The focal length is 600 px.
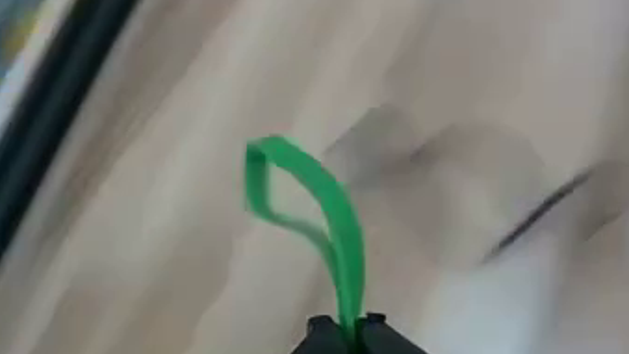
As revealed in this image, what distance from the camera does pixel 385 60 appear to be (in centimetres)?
29.6

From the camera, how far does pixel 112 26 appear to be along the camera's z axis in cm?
28.9

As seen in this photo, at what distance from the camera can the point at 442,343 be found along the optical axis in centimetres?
25.8

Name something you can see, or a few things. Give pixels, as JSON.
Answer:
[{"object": "green rubber band", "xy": [310, 204]}]

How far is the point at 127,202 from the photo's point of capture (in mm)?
275

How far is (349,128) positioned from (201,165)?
2.81 inches

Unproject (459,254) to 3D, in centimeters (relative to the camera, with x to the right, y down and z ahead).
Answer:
(6.5, 3.5, 26.9)

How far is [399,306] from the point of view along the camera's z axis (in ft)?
0.861

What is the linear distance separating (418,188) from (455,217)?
21 mm

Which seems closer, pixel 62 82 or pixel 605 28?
pixel 62 82

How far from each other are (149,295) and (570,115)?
211 millimetres

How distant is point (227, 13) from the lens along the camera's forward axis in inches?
11.91

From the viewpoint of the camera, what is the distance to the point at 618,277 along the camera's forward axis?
0.266 metres

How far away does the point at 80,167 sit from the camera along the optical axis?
0.918ft

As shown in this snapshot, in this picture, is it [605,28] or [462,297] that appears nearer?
[462,297]

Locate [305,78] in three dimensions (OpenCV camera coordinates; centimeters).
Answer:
(-0.5, -4.6, 29.3)

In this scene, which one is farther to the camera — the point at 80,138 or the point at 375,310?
the point at 80,138

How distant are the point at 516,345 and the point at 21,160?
9.17 inches
